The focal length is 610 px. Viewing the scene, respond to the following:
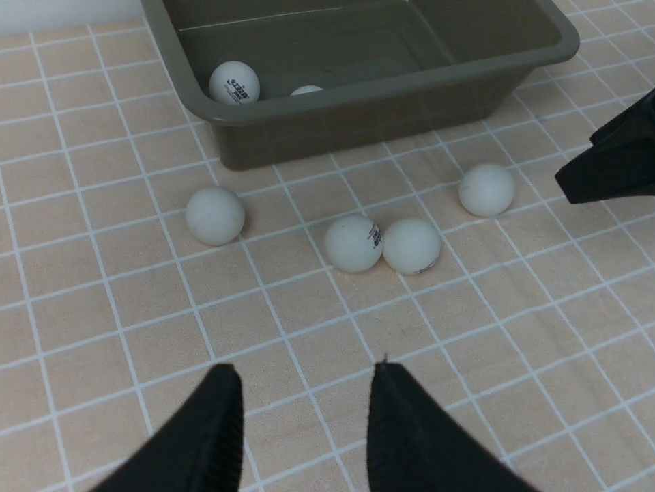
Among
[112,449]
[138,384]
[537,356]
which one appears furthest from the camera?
[537,356]

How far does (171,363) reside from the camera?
1.228ft

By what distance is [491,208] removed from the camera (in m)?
0.460

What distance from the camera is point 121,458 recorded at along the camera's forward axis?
0.339 m

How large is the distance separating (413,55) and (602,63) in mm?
192

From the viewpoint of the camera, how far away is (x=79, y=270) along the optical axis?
1.307 feet

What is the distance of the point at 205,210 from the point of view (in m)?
0.400

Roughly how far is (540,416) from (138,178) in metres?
0.320

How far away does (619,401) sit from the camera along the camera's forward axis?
414 mm

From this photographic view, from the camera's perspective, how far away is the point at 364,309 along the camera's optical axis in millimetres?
419

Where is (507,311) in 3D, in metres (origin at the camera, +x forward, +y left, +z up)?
(0.438, -0.126, -0.046)

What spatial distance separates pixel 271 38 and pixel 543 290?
31.7cm

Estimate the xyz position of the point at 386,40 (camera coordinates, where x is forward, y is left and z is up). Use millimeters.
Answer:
(581, -54, 191)

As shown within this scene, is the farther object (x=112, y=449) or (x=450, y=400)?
(x=450, y=400)

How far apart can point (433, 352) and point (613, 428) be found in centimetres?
12.1

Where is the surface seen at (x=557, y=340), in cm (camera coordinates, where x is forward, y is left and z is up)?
(43.2, -15.7, -6.5)

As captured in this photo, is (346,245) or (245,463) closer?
(245,463)

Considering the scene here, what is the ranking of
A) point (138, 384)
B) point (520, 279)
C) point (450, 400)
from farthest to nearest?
point (520, 279)
point (450, 400)
point (138, 384)

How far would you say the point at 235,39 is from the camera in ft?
1.794

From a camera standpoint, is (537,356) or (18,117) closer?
(537,356)

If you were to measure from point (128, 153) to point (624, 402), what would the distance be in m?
0.387

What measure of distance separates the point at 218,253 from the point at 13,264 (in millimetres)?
133

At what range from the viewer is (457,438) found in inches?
3.46
